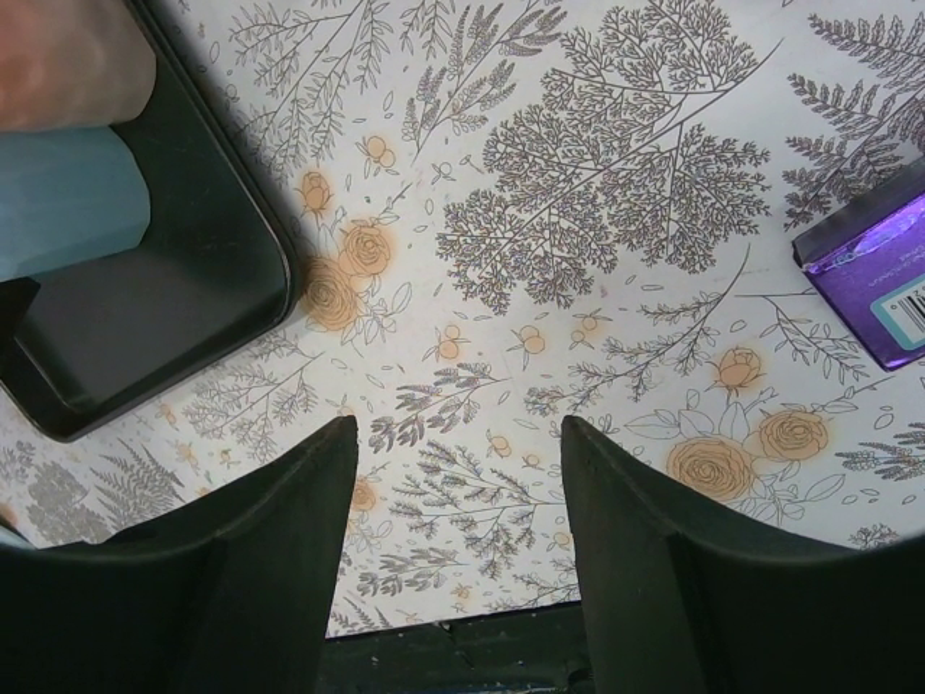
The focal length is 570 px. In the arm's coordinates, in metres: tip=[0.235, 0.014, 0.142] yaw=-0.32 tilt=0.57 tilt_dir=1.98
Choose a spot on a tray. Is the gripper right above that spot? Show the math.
Tray: at (126, 324)
Spot straight below the gripper: (574, 276)
Gap right in the picture ~ -0.311 m
Gap up in the picture ~ -0.076 m
Picture right, in the arm's axes = (cos(yaw), sin(yaw)) = (cos(-0.32), sin(-0.32)) = (0.949, -0.315)
Picture up, in the arm's axes = (-sin(yaw), cos(yaw)) = (0.315, 0.949)
Move = gap right * picture right + gap up * picture up = -0.311 * (0.949, -0.315) + (-0.076) * (0.315, 0.949) = (-0.319, 0.026) m
Target = tip + move = (0.235, 0.014) + (-0.319, 0.026) = (-0.084, 0.040) m
Length of the move = sqrt((-0.319)**2 + 0.026**2) = 0.320 m
Lined up (within 0.02 m)? 0.320 >= 0.02, so no
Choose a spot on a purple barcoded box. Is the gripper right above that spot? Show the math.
Purple barcoded box: at (862, 256)
Spot straight below the gripper: (574, 276)
Gap right in the picture ~ 0.097 m
Gap up in the picture ~ 0.033 m
Picture right, in the arm's axes = (cos(yaw), sin(yaw)) = (cos(-0.32), sin(-0.32)) = (0.949, -0.315)
Picture up, in the arm's axes = (-sin(yaw), cos(yaw)) = (0.315, 0.949)
Move = gap right * picture right + gap up * picture up = 0.097 * (0.949, -0.315) + 0.033 * (0.315, 0.949) = (0.102, 0.001) m
Target = tip + move = (0.235, 0.014) + (0.102, 0.001) = (0.337, 0.015) m
Length of the move = sqrt(0.102**2 + 0.001**2) = 0.102 m
Lined up (within 0.02 m)? 0.102 >= 0.02, so no
